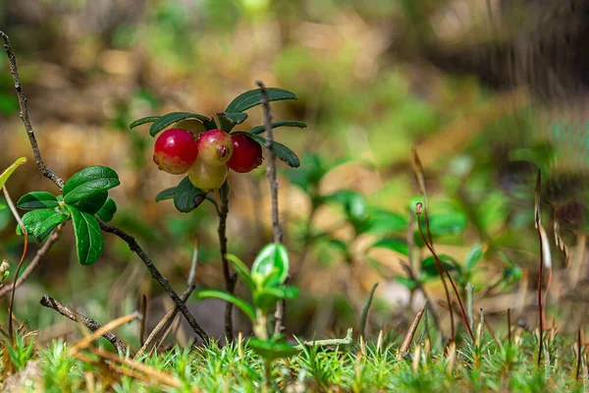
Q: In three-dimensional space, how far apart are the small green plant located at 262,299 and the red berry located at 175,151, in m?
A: ~0.035 m.
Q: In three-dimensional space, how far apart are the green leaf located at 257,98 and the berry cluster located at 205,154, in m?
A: ~0.020 m.
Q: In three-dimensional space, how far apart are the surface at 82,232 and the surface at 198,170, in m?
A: ~0.026 m.
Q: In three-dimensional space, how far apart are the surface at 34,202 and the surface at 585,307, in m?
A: ~0.153 m.
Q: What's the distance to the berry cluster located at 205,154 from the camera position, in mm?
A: ~155 mm.
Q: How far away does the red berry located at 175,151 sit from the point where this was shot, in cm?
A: ~15.6 cm.
